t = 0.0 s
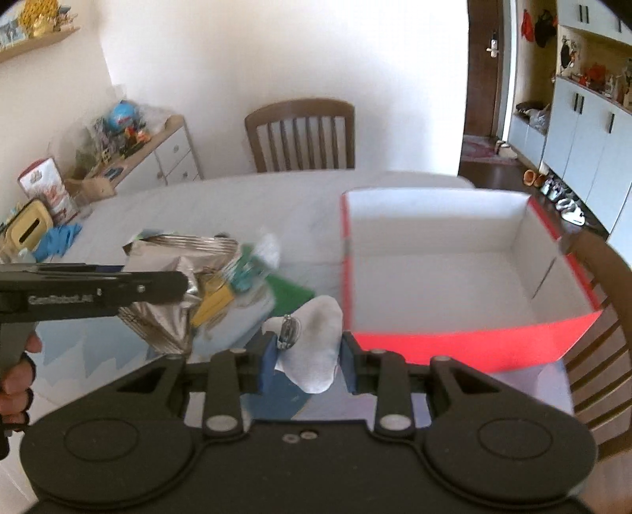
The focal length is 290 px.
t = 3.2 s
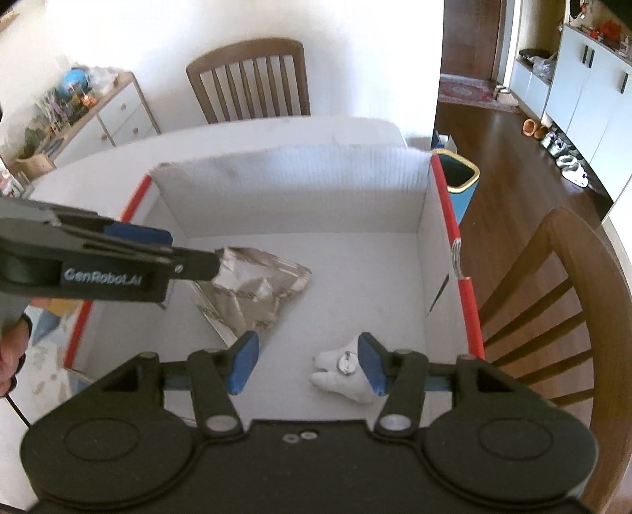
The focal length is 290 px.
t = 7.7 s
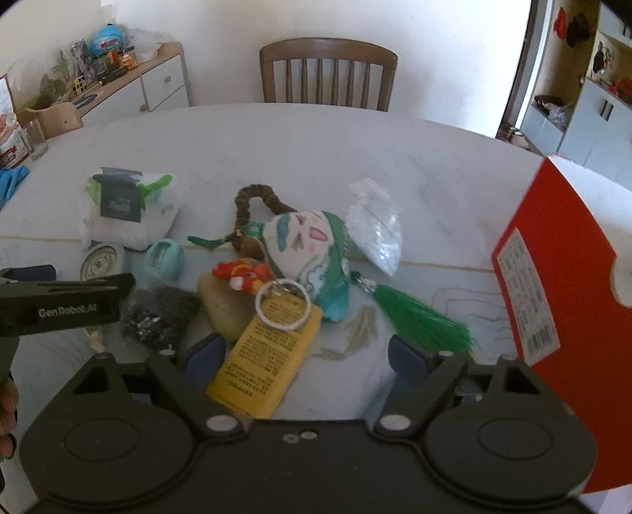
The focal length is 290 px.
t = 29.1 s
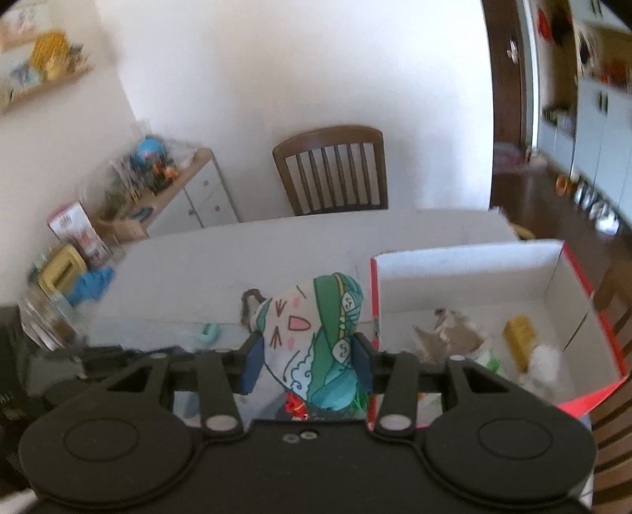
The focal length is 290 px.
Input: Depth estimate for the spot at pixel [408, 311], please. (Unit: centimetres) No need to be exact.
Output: 42
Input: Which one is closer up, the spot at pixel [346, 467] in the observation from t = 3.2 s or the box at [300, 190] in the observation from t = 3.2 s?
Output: spot at pixel [346, 467] in the observation from t = 3.2 s
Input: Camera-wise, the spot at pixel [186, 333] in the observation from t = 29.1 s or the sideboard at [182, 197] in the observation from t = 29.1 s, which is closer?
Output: spot at pixel [186, 333] in the observation from t = 29.1 s
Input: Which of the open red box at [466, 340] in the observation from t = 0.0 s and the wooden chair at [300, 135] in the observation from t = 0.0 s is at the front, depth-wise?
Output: open red box
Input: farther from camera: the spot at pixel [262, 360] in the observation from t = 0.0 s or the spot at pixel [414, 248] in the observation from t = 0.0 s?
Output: spot at pixel [414, 248] in the observation from t = 0.0 s
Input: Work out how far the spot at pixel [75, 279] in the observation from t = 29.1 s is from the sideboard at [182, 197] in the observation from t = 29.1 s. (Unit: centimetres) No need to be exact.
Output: 53
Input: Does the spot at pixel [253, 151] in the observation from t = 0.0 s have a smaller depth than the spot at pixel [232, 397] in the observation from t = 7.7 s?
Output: No
